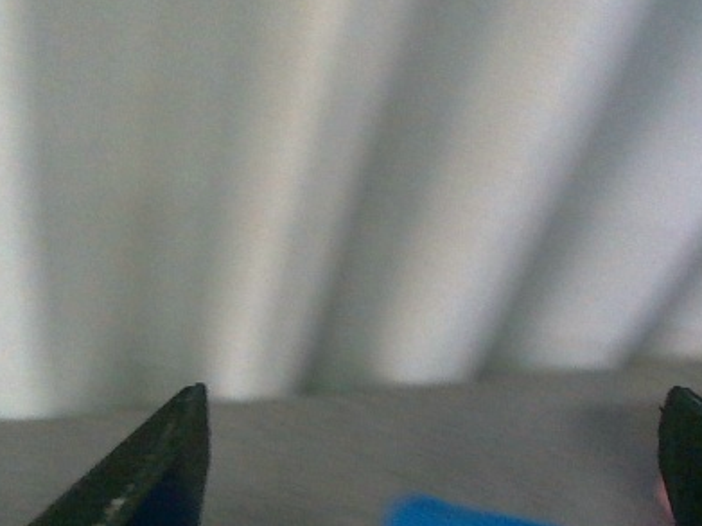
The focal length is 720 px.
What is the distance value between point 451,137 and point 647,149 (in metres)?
0.136

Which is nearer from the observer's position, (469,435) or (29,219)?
(29,219)

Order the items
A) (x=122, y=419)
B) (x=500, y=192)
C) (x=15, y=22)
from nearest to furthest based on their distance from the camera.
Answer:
(x=15, y=22) → (x=500, y=192) → (x=122, y=419)

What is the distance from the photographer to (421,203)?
0.463 meters

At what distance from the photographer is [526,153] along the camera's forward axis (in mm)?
440

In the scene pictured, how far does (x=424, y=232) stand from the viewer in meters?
0.478

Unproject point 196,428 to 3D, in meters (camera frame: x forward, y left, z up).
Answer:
(0.092, 0.020, -0.021)

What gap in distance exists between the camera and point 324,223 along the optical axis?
1.445 feet

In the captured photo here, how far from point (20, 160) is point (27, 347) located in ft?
0.477

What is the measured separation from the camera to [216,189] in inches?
17.74

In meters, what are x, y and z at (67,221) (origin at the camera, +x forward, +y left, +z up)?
(0.418, 0.164, 0.024)

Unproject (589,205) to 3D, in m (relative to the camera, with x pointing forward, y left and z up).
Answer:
(0.482, -0.162, 0.039)

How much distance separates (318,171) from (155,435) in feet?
1.102

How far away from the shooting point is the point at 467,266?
494 millimetres

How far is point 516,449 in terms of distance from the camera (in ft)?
1.838

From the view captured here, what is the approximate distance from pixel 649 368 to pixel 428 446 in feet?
0.723

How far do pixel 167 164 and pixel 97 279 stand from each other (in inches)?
3.42

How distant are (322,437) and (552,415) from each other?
19.0 centimetres

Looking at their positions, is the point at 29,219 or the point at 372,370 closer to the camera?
the point at 29,219

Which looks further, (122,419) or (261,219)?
(122,419)

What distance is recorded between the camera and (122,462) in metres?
0.082

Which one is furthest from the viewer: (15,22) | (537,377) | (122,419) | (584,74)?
(537,377)

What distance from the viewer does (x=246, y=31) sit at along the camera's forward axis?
38.3 cm
